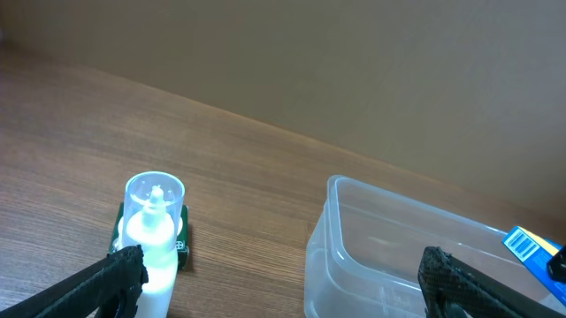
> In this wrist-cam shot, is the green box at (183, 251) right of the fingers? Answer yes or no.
No.
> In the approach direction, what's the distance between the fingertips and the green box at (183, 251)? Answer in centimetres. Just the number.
12.6
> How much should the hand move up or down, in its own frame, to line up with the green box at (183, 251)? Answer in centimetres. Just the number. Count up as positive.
-11.8
